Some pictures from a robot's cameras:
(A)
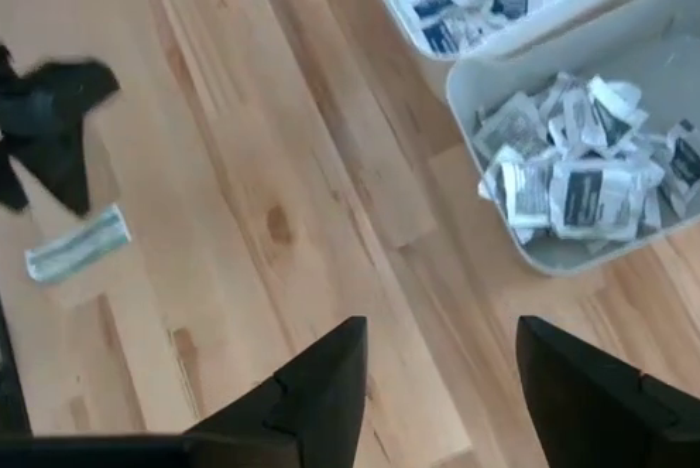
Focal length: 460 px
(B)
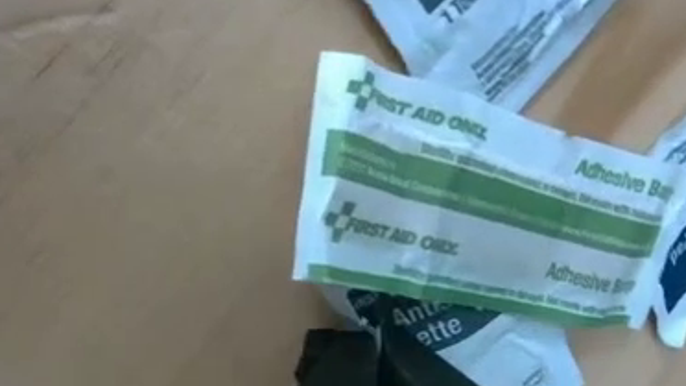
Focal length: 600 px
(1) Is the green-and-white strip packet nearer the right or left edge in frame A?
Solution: Left
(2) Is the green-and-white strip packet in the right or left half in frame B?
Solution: Right
